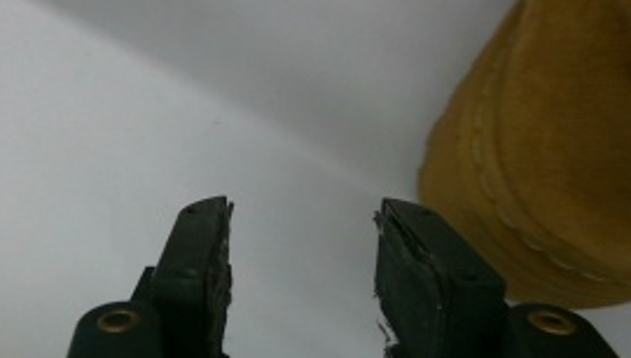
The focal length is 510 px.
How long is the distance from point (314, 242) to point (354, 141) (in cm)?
4.1

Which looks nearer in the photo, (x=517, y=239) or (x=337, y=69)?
(x=517, y=239)

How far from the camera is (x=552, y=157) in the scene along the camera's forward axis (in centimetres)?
12.8

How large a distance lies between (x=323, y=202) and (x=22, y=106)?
0.128 meters

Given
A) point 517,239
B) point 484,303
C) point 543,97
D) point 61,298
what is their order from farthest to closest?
point 61,298 → point 517,239 → point 543,97 → point 484,303

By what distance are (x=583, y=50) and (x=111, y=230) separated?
161mm

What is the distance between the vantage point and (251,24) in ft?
0.669

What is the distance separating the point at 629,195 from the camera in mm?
115

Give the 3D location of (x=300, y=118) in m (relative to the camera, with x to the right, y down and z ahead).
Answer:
(-0.006, -0.023, 0.198)

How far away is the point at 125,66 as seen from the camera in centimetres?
20.0

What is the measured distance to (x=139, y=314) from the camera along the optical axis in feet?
0.227

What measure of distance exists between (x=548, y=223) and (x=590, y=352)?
0.252ft

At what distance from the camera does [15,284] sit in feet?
0.604

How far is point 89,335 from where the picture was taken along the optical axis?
0.064 metres

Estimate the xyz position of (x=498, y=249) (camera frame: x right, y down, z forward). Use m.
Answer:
(0.055, 0.021, 0.160)

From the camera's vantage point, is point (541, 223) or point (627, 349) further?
point (627, 349)

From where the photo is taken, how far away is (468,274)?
78 mm

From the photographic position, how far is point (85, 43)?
0.201 metres

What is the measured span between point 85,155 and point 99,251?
0.039m

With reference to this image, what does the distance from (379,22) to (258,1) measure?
4.9 cm

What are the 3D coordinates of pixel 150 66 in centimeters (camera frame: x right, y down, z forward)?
(-6.6, -4.5, 20.0)

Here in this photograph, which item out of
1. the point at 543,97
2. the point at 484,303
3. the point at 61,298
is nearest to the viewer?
the point at 484,303

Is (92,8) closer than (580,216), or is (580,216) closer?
(580,216)
